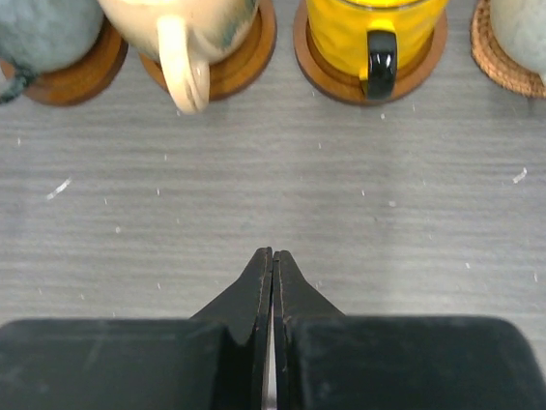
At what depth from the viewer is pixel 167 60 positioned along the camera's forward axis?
0.210m

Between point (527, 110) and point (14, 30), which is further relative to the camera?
point (527, 110)

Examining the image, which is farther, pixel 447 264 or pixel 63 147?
pixel 63 147

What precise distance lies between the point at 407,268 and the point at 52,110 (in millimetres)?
302

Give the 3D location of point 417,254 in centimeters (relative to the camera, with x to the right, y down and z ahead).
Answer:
(10.0, 3.4, 25.8)

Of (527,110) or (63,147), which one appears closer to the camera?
(527,110)

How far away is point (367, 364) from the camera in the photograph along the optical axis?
0.104ft

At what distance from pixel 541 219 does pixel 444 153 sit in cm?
7.7

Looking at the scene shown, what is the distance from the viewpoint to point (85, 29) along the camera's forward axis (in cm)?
27.1

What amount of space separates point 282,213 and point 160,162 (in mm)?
102

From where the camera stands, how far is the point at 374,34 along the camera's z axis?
0.640ft

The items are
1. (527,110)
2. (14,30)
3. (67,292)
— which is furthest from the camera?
(67,292)

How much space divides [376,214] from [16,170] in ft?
0.937

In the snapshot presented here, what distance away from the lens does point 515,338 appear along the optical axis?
0.034 m

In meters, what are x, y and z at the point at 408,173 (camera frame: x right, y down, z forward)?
(0.096, -0.022, 0.267)

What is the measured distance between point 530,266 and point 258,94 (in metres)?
0.225

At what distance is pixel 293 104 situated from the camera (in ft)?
0.936

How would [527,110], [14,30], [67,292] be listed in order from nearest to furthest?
[14,30], [527,110], [67,292]

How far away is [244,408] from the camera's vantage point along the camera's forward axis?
0.202 feet

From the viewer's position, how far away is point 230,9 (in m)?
0.224

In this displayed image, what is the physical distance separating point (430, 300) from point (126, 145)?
0.826 ft

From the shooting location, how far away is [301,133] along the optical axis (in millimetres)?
281

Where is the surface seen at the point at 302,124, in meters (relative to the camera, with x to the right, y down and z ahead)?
(0.022, -0.060, 0.282)
